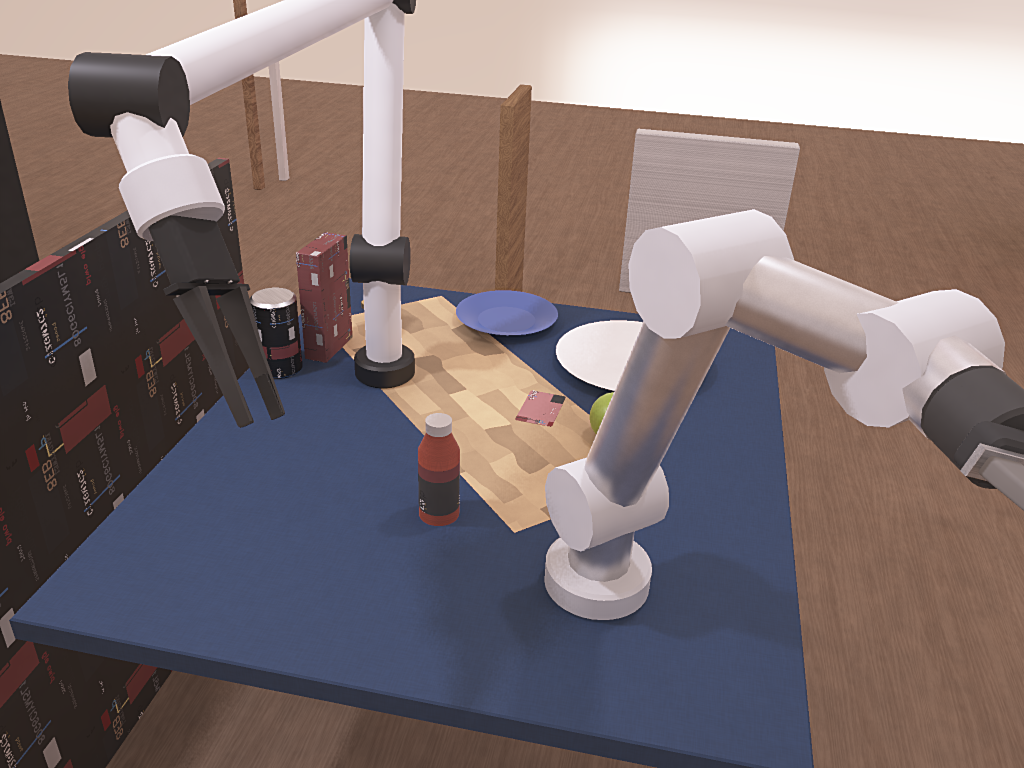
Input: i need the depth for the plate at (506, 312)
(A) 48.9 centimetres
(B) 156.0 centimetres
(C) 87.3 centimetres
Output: (B) 156.0 centimetres
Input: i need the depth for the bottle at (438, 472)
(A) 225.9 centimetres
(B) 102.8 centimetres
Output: (B) 102.8 centimetres
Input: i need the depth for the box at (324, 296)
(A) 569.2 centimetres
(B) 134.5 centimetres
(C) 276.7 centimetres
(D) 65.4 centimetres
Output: (B) 134.5 centimetres
